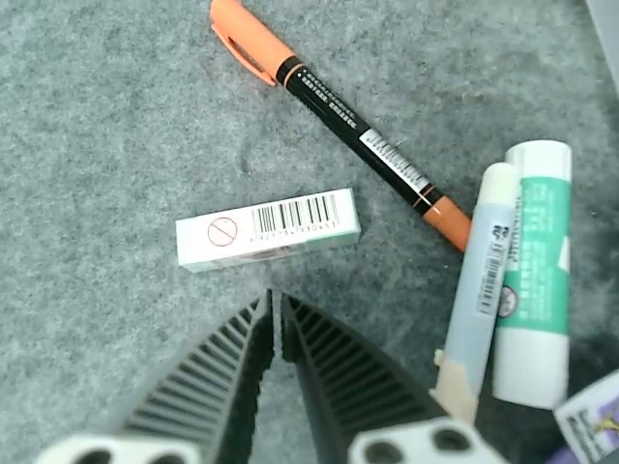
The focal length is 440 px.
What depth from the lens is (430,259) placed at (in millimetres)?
152

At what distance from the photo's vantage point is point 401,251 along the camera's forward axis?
15.3 cm

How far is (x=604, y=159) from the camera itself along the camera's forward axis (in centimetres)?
15.6

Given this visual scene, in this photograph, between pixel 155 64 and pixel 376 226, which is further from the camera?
pixel 155 64

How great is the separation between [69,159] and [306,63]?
0.099 meters

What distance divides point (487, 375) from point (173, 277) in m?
0.110

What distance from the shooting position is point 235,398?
0.086 meters

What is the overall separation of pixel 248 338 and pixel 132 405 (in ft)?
0.096

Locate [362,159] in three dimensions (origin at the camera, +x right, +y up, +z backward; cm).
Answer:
(2.0, 2.7, -16.2)

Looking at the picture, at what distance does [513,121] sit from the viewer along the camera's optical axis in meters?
0.161

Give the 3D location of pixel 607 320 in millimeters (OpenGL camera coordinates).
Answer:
(98, -29, -143)

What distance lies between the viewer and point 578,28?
0.553 ft

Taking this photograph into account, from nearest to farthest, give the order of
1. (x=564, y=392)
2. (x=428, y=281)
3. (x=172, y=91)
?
(x=564, y=392), (x=428, y=281), (x=172, y=91)

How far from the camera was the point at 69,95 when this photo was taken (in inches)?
6.88

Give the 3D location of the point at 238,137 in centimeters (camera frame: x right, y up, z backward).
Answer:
(-2.6, 3.6, -16.6)

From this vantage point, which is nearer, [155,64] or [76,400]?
[76,400]

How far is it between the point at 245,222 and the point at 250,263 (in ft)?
0.063

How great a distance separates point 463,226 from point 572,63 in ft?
0.267

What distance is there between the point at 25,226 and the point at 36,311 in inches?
1.28

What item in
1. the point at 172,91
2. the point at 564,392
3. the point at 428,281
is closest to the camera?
the point at 564,392

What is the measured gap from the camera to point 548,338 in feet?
0.414

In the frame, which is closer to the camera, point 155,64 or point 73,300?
point 73,300

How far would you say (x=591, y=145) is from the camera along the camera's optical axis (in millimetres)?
157
